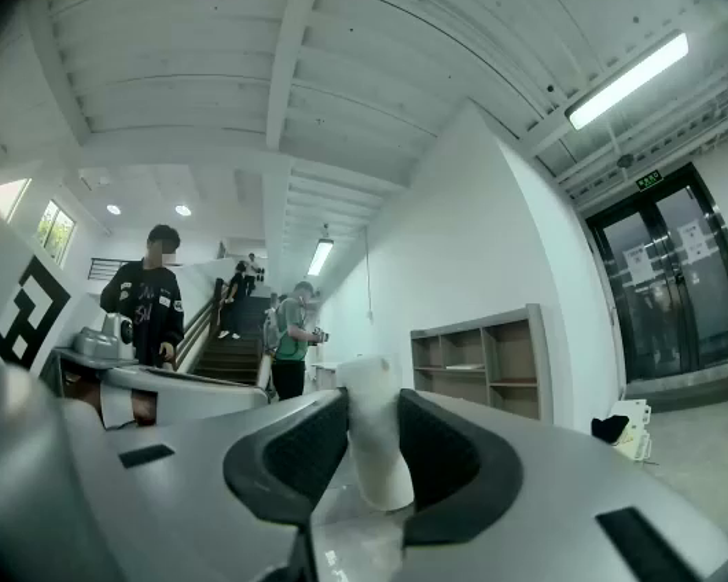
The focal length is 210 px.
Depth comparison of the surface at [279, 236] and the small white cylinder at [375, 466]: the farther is the surface at [279, 236].
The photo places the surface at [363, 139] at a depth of 1.61m.
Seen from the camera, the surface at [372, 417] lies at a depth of 0.11m.
